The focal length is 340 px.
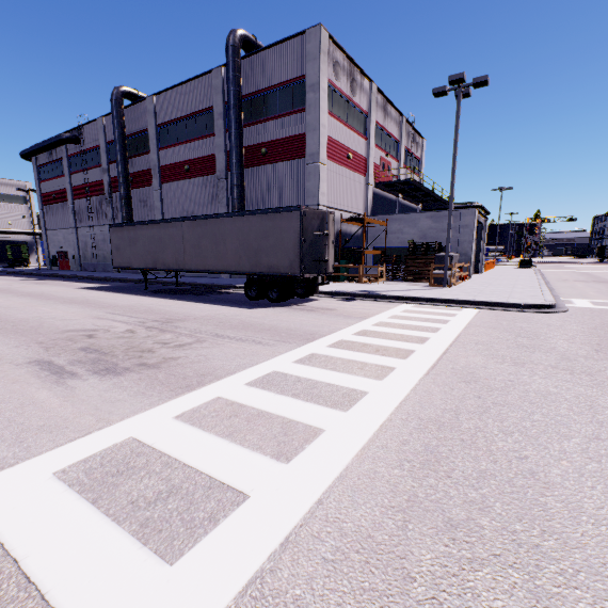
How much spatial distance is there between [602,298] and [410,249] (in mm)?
11577

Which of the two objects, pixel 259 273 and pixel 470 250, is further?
pixel 470 250

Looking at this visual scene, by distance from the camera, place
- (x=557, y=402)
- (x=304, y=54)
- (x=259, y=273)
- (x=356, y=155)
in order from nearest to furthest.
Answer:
1. (x=557, y=402)
2. (x=259, y=273)
3. (x=304, y=54)
4. (x=356, y=155)

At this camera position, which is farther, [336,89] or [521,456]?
[336,89]

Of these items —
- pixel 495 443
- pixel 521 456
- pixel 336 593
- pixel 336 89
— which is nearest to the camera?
pixel 336 593

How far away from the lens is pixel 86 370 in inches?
246

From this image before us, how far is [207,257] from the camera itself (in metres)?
17.1

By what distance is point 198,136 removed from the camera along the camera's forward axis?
27.0 meters

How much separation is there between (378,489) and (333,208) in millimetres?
22029

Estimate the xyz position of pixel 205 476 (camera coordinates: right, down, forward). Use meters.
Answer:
(-0.97, 1.69, 3.25)

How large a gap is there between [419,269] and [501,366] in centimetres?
1867

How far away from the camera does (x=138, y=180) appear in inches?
1255

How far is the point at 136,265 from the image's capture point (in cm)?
2093

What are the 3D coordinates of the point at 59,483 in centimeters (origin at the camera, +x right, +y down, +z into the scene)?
(-233, 171, 312)

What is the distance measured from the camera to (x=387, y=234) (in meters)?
28.1

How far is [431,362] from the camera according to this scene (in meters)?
6.83

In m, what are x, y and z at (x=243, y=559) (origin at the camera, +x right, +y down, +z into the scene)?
(-0.43, 1.82, 2.34)

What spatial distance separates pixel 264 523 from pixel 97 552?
4.01 feet

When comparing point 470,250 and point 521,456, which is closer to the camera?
point 521,456

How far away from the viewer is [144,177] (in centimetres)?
3131

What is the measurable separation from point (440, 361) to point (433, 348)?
0.97 m

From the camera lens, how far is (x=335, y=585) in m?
2.17

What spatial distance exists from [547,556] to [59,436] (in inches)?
194
